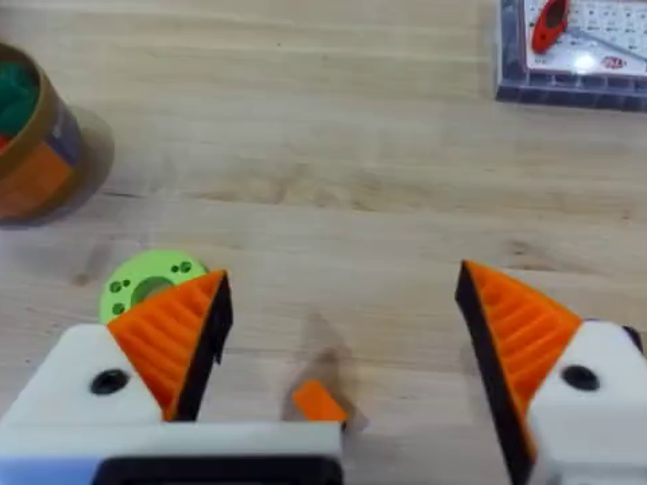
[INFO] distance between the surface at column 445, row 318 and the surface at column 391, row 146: 17.0 cm
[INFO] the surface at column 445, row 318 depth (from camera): 40.4 cm
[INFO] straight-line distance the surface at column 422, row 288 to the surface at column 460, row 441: 12.0 cm
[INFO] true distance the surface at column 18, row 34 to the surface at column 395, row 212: 45.0 cm
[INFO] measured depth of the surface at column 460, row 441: 37.1 cm
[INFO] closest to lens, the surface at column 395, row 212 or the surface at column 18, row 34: the surface at column 395, row 212
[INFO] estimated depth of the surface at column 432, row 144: 46.5 cm
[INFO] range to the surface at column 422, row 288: 41.4 cm
